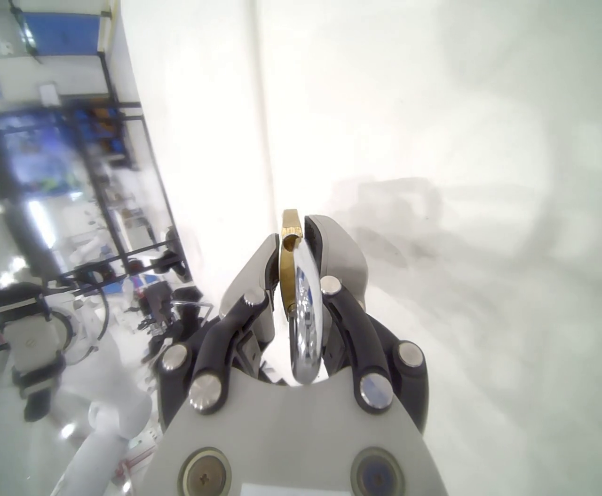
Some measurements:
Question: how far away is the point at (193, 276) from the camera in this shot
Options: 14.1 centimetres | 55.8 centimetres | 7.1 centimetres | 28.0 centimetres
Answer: 55.8 centimetres

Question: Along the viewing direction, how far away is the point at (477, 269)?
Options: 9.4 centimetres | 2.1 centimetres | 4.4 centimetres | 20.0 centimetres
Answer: 9.4 centimetres

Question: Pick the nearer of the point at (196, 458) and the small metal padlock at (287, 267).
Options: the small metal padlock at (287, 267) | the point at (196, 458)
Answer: the point at (196, 458)

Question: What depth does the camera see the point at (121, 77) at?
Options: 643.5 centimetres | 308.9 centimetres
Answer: 308.9 centimetres

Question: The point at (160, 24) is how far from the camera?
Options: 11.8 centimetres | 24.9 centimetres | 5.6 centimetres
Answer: 24.9 centimetres

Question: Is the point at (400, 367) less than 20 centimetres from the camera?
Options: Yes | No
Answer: Yes

